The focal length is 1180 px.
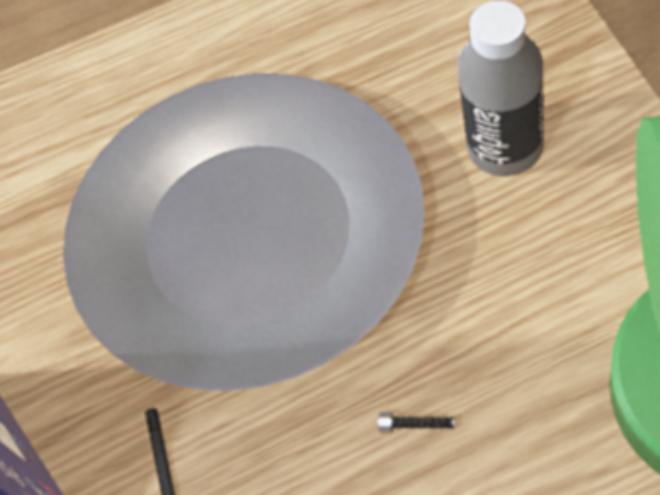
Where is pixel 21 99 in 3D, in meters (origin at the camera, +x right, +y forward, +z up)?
(-0.209, 0.838, 0.100)

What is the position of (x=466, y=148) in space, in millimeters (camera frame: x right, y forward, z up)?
(88, 759, 64)

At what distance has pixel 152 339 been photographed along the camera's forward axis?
28.20 inches

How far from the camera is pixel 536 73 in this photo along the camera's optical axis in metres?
0.673

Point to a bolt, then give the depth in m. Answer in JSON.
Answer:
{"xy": [412, 422], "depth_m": 0.666}

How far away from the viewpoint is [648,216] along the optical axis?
507 millimetres

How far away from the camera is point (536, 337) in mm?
688

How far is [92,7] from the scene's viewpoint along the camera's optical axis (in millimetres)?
1921

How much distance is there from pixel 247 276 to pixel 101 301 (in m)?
0.089

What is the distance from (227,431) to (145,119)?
222mm

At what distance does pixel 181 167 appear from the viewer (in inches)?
30.79

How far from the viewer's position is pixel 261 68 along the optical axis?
0.818m

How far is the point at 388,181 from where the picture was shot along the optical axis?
2.432ft

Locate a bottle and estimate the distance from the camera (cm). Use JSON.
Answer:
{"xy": [502, 92], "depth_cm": 67.0}
